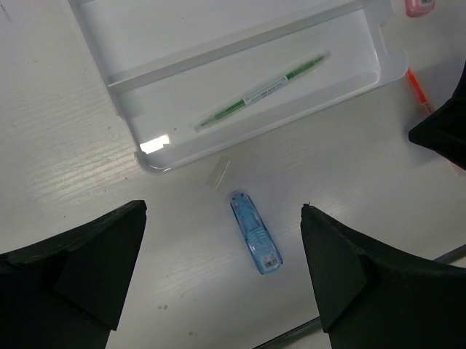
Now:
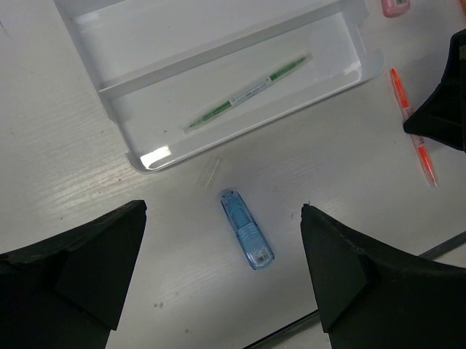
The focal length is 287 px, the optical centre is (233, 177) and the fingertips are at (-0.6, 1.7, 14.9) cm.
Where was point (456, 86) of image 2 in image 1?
out of view
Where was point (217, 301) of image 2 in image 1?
[222, 303]
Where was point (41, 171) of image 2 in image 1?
[43, 166]
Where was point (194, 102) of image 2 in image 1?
[207, 99]
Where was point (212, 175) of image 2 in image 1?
[222, 176]
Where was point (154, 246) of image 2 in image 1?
[159, 246]
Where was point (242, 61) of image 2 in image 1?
[258, 58]
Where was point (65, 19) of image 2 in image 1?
[73, 6]
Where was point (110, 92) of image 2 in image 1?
[119, 87]
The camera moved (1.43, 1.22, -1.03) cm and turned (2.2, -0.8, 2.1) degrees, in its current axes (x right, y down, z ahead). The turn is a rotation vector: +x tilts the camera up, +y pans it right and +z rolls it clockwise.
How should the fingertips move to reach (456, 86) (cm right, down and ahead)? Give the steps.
Match in image 1: out of view, so can't triangulate
Depth by eye ≈ 24.2 cm
Right of the camera ≈ 19.1 cm
Down from the camera ≈ -7.8 cm
From the fingertips = (right, down, depth) - fingertips = (19.1, -7.8, 24.2) - (-0.6, 1.7, 14.9) = (19.7, -9.5, 9.3) cm
Between the fingers? no
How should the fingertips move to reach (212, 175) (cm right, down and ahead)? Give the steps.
Match in image 1: (222, 176)
Lens distortion: small
With the camera's turn undone = (222, 176) rotated by (-2.2, 0.8, -2.1) degrees = (226, 187)
Shift in x = 226 - 212 = 14 px
Pixels from centre = 226 - 233 = -7 px
Depth = (focal length · move right - pixels from centre · move ahead) / shift = (287 · 1.43 - (-7) · (-1.03)) / 14 = (410.41 - 7.21) / 14 = 403.2 / 14 = 28.8 cm
Right of the camera = (x - centre x) · depth / focal length = (212 - 233) · 28.8 / 287 = -2.1 cm
Down from the camera = (y - centre y) · depth / focal length = (175 - 177) · 28.8 / 287 = -0.2 cm
From the fingertips = (right, down, depth) - fingertips = (-2.1, -0.2, 28.8) - (-0.6, 1.7, 14.9) = (-1.5, -1.9, 13.9) cm
Between the fingers? no
